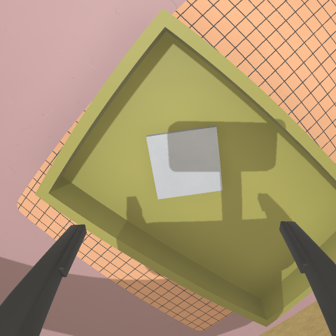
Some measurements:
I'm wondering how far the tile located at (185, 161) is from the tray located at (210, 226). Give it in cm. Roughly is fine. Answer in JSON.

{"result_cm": 6}

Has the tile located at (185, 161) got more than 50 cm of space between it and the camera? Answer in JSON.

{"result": false}

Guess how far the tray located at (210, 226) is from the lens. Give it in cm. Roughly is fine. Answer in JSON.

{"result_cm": 23}

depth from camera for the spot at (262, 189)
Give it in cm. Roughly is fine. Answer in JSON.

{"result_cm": 22}

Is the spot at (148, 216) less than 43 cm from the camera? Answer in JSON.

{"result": true}

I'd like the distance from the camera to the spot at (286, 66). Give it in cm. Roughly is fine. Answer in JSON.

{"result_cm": 18}

